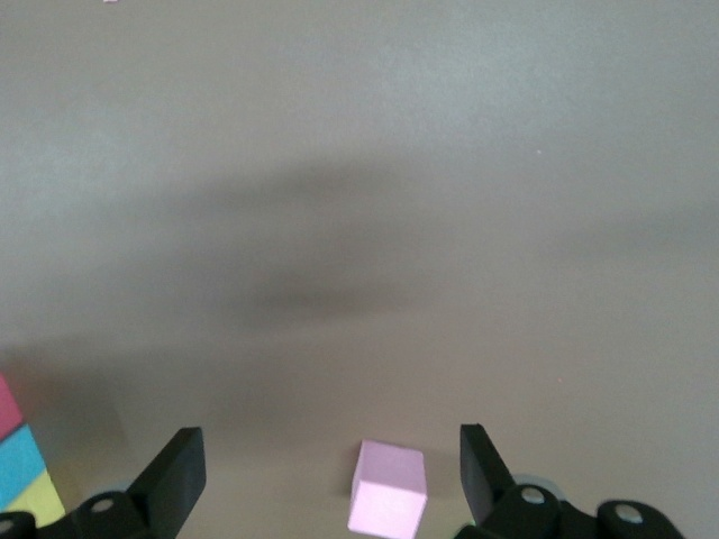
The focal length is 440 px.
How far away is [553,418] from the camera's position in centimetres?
42.3

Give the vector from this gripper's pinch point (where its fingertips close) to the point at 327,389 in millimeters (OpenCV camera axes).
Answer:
(-24, 57, 266)

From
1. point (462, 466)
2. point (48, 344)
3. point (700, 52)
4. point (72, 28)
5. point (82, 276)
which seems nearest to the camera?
point (462, 466)

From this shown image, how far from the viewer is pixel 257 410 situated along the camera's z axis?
0.443 meters

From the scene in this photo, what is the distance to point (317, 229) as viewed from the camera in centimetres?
37.9

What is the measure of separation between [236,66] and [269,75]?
1.05 inches

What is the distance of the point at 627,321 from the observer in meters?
0.386

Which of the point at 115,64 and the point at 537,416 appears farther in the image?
the point at 537,416

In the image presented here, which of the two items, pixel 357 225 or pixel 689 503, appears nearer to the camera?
pixel 357 225

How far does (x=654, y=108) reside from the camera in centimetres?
32.9

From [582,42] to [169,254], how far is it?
38.0cm

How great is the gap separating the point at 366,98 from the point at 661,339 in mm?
335

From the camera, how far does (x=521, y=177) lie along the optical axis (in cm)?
35.3

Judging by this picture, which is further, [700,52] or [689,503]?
[689,503]

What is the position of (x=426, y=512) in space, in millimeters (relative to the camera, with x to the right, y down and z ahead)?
(70, 264, 472)

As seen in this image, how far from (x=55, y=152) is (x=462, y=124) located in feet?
1.134

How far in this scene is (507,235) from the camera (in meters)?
0.369

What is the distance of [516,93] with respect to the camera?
33.3 cm

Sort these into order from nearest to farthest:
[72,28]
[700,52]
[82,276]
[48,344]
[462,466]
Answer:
[462,466] → [700,52] → [72,28] → [82,276] → [48,344]

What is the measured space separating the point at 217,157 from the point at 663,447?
502 millimetres

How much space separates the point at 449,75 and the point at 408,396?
0.290m

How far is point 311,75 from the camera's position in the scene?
33.9 cm

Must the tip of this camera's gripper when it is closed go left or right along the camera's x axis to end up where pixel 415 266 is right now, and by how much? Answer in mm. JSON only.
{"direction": "right", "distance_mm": 57}

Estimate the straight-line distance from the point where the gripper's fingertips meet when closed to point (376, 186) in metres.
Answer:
0.239

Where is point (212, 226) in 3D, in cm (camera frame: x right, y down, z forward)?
(-13.2, -4.0, 38.4)

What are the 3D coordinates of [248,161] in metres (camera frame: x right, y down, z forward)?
(-0.095, -0.092, 0.364)

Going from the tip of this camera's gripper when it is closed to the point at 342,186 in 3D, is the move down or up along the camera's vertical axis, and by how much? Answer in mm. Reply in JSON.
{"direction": "up", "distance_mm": 131}
